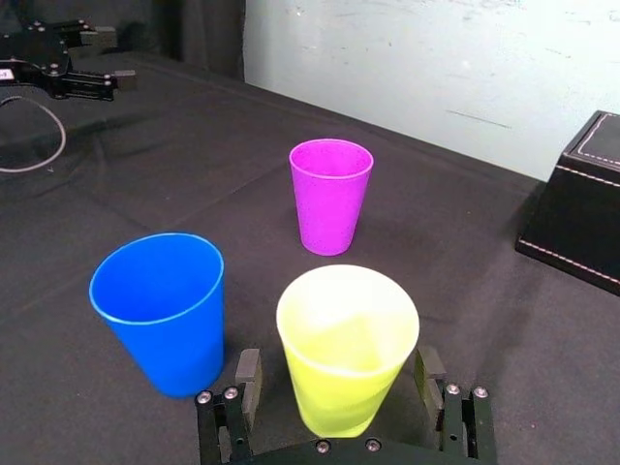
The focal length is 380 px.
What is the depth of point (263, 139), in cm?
49.9
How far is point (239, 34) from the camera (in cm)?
83.0
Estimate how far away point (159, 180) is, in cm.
41.1
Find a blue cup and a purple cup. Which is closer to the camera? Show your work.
Blue cup: pixel (160, 310), depth: about 23.7 cm
Purple cup: pixel (331, 193), depth: about 27.4 cm
Compare the depths: 23.7 < 27.4
Closer to the camera: blue cup
